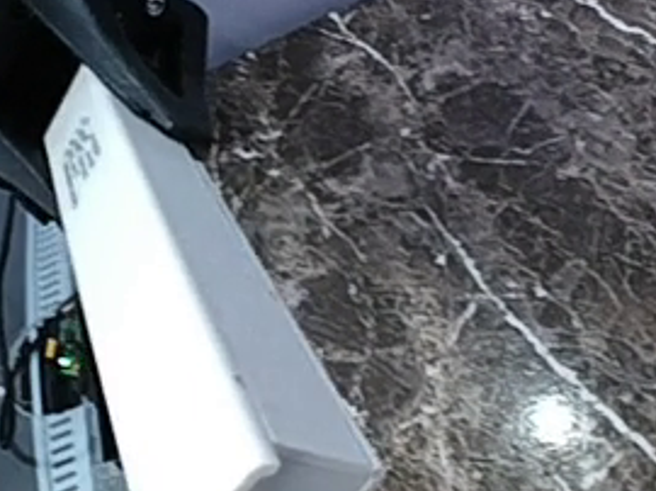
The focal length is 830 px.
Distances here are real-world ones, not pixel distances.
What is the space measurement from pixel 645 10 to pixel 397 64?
20.9 cm

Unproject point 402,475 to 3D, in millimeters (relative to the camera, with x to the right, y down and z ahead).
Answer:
(43, 129, 457)

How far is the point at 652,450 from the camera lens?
1.370 feet

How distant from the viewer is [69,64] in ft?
0.807

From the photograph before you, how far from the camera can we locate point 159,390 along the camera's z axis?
13.3 centimetres

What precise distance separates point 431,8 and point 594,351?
0.360 meters

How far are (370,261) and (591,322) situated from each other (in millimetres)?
155

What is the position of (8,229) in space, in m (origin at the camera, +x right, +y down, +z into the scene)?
(-0.275, -0.012, 0.681)

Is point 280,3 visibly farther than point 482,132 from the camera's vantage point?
Yes

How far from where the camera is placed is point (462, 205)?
561 millimetres

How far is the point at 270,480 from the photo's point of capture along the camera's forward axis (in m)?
0.116

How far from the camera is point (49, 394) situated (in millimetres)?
568

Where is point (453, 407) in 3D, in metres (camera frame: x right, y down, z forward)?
(0.073, 0.093, 0.472)

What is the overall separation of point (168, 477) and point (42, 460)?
45.6 centimetres

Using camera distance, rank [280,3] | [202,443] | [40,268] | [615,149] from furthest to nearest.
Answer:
[280,3]
[40,268]
[615,149]
[202,443]

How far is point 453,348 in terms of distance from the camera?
496 mm

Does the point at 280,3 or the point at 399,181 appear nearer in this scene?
the point at 399,181

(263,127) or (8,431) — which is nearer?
(8,431)

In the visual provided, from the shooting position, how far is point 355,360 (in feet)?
1.682

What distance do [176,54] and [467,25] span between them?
489 millimetres

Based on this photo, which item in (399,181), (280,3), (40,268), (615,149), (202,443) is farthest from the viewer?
(280,3)

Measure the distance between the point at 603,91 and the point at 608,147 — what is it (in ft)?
0.182

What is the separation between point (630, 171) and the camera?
20.92 inches
